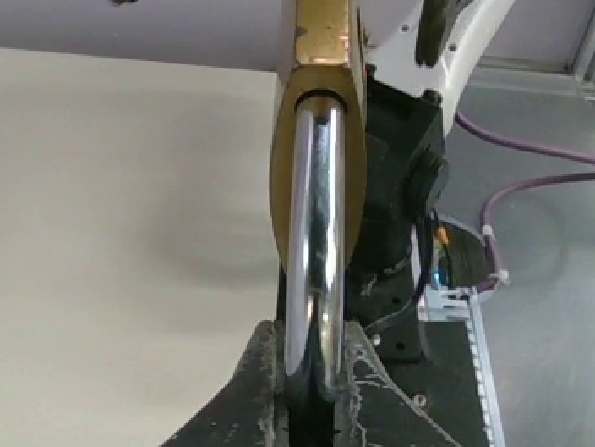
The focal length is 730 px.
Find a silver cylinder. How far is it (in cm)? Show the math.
Pixel: (318, 168)
Edges: (312, 388), (316, 95)
Apparent size = sqrt((316 - 312)^2 + (388 - 95)^2) = 293 px
True size: about 4.4 cm
Distance from the camera = focal length * true size / apparent size = 730 * 4.4 / 293 = 11.0 cm
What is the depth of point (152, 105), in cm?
67.5
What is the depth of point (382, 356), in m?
0.48
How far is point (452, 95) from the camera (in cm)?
46.1
